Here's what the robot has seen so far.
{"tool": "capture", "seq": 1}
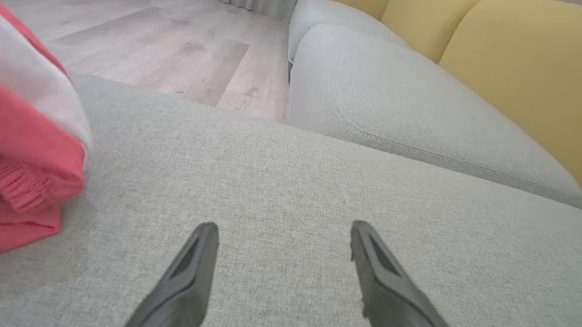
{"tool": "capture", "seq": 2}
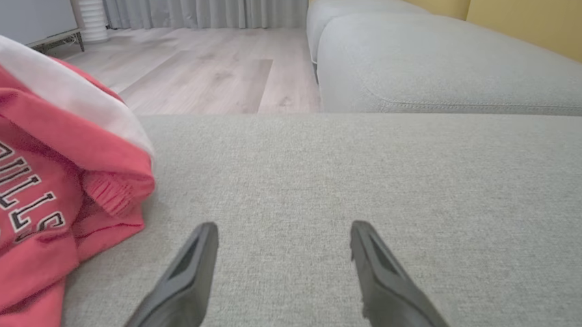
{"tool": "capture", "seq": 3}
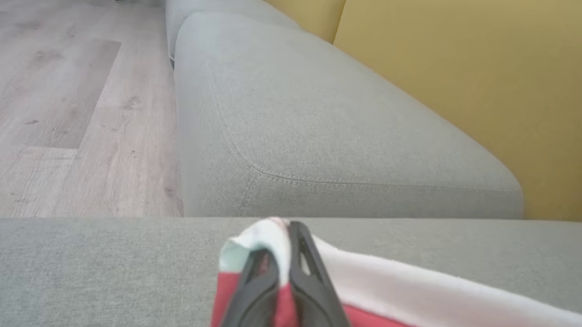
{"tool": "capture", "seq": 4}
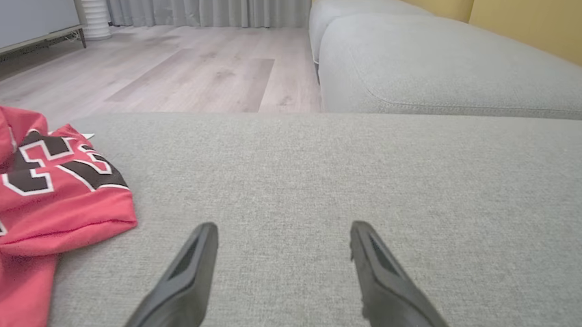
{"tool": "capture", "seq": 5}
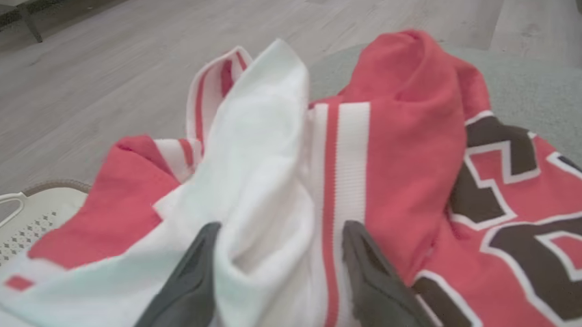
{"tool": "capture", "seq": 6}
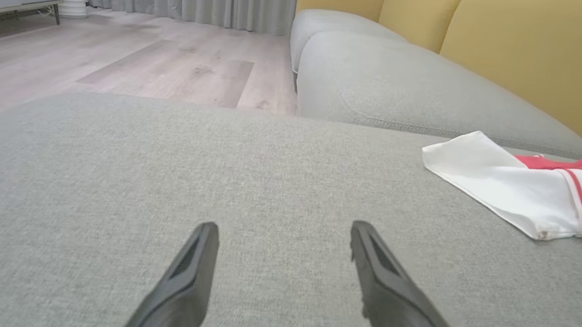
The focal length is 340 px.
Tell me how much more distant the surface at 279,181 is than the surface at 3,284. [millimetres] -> 114
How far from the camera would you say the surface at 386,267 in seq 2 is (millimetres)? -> 82
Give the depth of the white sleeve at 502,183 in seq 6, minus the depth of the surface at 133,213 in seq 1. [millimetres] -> 107
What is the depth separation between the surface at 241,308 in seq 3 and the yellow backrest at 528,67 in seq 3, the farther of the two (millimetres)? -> 611
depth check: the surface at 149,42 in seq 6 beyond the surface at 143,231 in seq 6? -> Yes
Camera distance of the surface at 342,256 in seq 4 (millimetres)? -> 188
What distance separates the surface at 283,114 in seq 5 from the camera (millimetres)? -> 112
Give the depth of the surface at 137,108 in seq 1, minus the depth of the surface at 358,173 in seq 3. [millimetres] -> -133
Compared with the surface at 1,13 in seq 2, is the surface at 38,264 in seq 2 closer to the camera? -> Yes
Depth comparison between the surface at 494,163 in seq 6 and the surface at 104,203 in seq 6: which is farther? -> surface at 494,163 in seq 6
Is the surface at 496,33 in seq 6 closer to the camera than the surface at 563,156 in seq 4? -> No
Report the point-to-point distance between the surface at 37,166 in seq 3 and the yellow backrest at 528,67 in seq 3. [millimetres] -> 1125
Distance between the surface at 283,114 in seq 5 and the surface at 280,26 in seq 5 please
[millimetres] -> 1288
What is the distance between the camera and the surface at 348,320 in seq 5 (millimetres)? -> 91
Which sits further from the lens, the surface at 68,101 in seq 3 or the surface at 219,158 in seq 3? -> surface at 68,101 in seq 3
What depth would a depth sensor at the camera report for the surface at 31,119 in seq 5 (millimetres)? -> 914
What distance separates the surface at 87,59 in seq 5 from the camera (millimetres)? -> 1175
